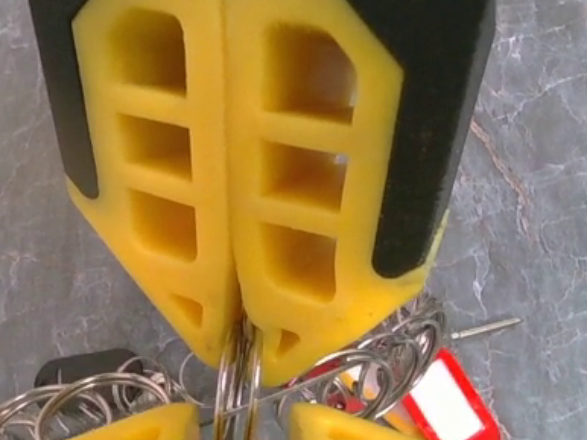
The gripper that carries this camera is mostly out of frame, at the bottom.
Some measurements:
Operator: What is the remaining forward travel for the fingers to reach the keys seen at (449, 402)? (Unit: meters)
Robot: 0.080
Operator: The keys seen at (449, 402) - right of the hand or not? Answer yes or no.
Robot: Yes
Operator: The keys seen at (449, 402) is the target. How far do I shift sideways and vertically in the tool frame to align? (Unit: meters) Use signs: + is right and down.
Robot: (0.068, 0.070)
